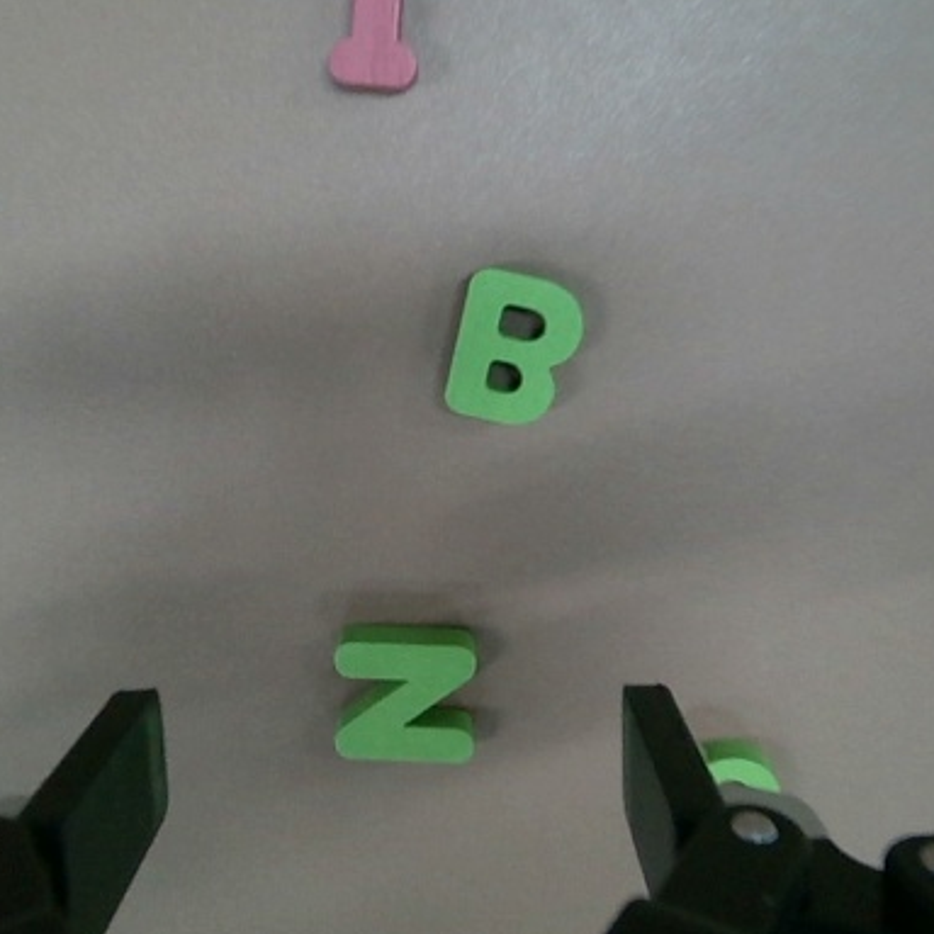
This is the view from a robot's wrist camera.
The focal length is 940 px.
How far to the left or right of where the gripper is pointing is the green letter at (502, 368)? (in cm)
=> 2.1 right
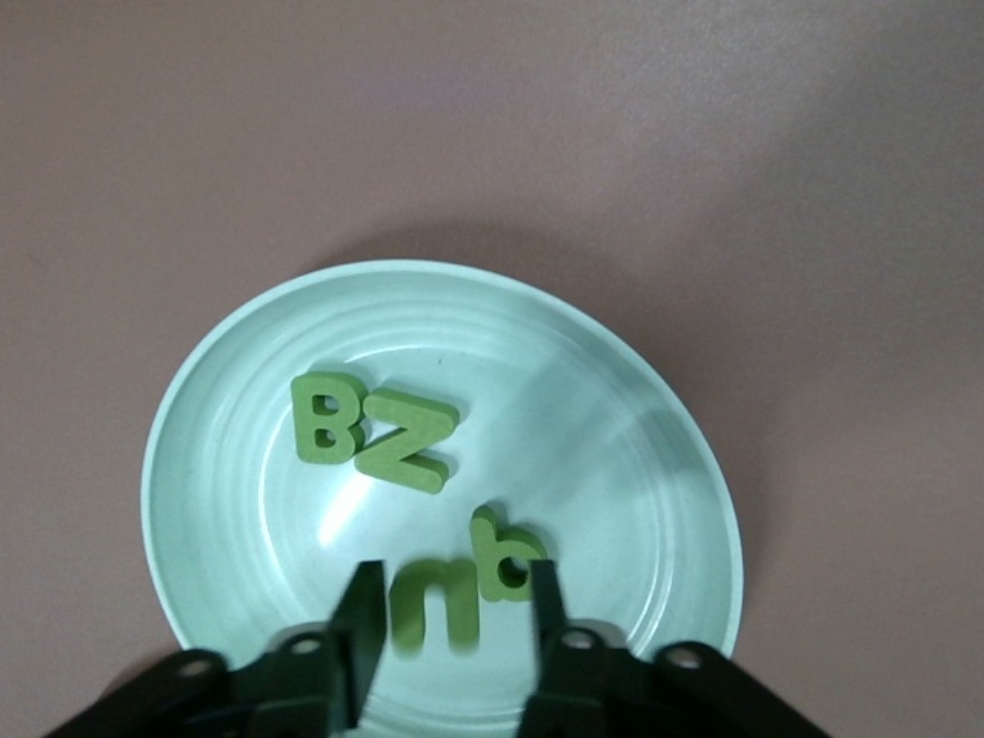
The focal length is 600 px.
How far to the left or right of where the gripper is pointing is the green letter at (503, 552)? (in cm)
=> 1.4 right
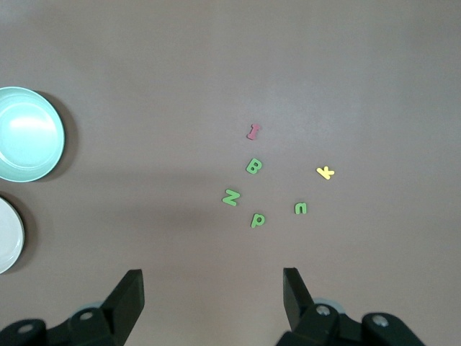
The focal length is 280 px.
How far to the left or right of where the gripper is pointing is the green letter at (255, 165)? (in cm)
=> 6.5 right
